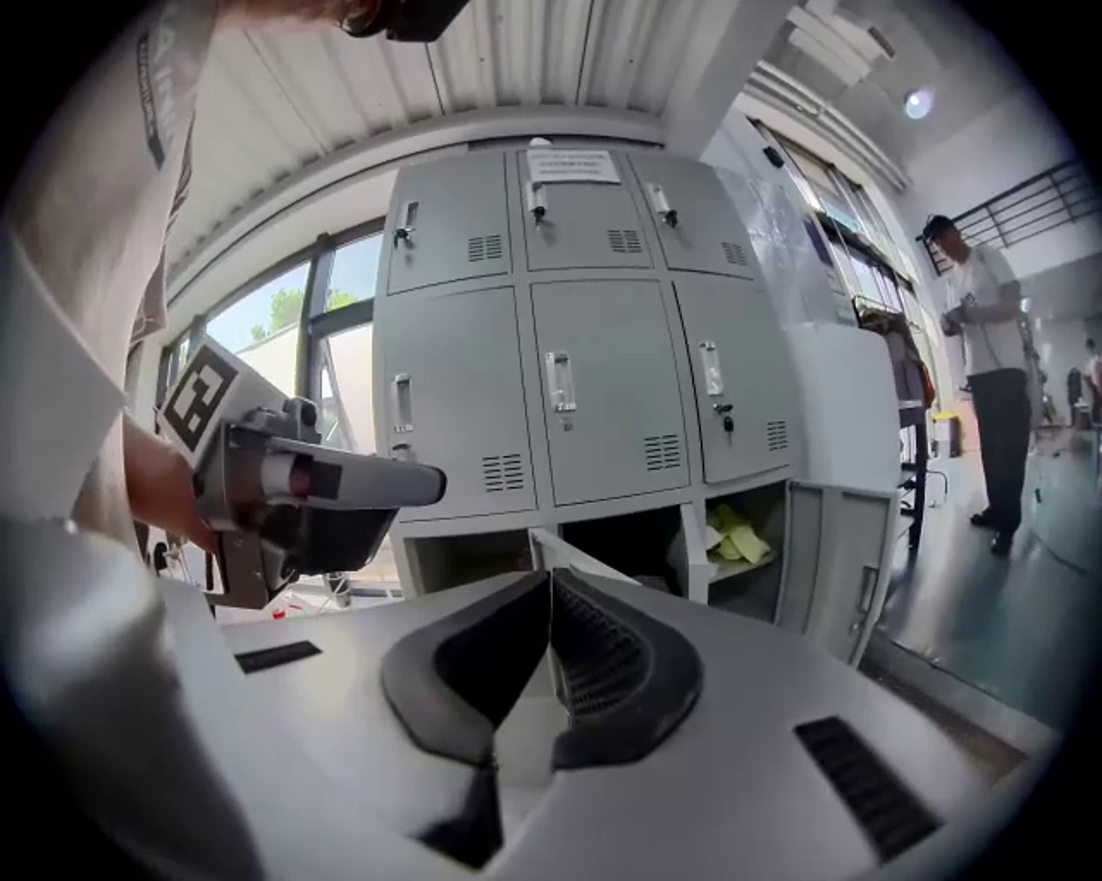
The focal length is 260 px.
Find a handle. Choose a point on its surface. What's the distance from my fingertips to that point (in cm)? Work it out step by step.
Where the fingertips would meet: at (537, 562), depth ≈ 10.7 cm
Handle: at (560, 381), depth ≈ 45.3 cm
Forward = object depth - fingertip depth = 45.3 - 10.7 = 34.6 cm
Right of the fingertips ≈ 1.9 cm
Down from the fingertips ≈ -15.8 cm
Total distance = √(forward² + right² + down²) = √(34.6² + 1.9² + (-15.8)²) = 38.1 cm
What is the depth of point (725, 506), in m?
0.698
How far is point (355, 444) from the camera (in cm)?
120.2
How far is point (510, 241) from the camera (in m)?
0.454
